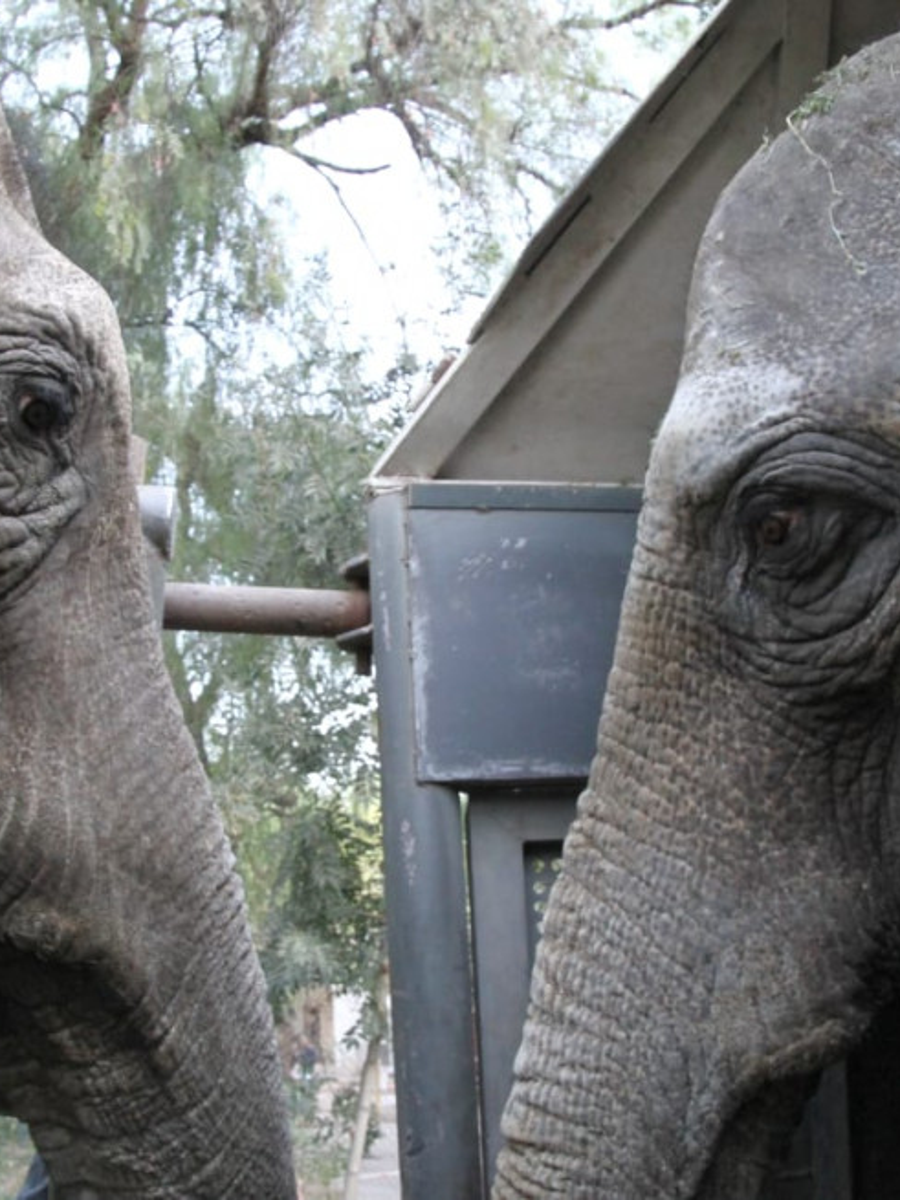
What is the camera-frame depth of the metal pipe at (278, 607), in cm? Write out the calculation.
Opposite edges: (162, 607), (370, 615)
Physical size across the line of sight ≈ 34.1 cm
Apparent size = sqrt((370 - 162)^2 + (615 - 607)^2) = 208 px
Focal length ≈ 2330 px
Distance = focal length * physical size / apparent size = 2330 * 34.1 / 208 = 382.0 cm
